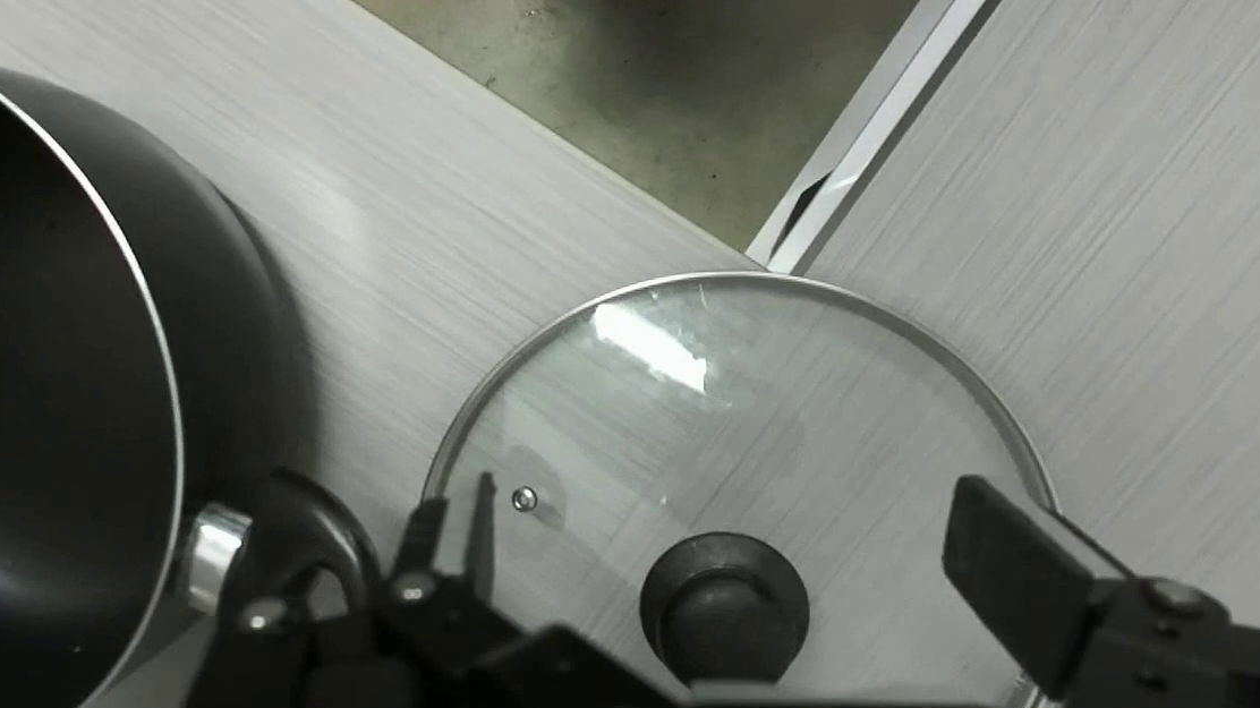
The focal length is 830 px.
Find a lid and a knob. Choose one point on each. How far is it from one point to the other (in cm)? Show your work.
Lid: at (786, 409), depth: about 31.3 cm
Knob: at (730, 613), depth: about 27.4 cm
Gap in the image plane: about 7.3 cm
Depth gap = 31.3 - 27.4 = 3.9 cm
Distance = sqrt(gap in the image plane^2 + depth gap^2) = sqrt(7.3^2 + 3.9^2) = 8.3 cm
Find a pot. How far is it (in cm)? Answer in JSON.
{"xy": [5, 375], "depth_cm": 36.4}
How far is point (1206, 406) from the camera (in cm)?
29.0
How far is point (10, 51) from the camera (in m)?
0.337
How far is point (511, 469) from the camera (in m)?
0.335
